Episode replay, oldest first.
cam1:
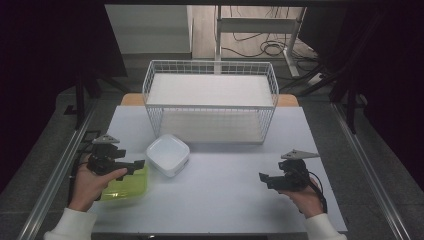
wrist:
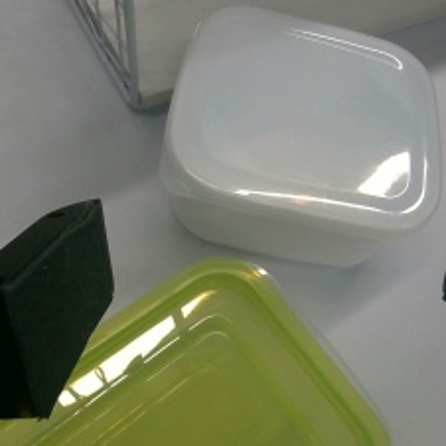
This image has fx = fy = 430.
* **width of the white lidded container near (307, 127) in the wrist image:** 12.2 centimetres
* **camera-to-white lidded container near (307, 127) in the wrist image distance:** 19.0 centimetres
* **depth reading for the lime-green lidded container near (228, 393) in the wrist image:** 19.7 centimetres
